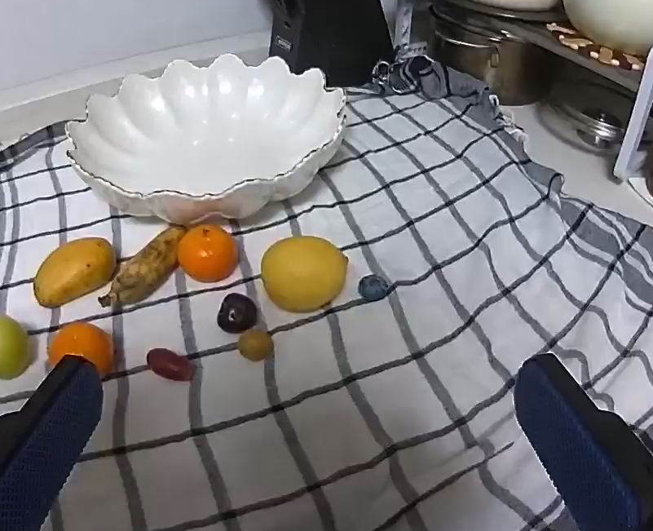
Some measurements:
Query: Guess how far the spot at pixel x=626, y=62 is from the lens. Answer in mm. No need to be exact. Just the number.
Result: 461
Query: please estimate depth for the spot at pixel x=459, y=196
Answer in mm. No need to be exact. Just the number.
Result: 487
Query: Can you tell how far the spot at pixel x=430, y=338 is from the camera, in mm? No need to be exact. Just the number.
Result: 362
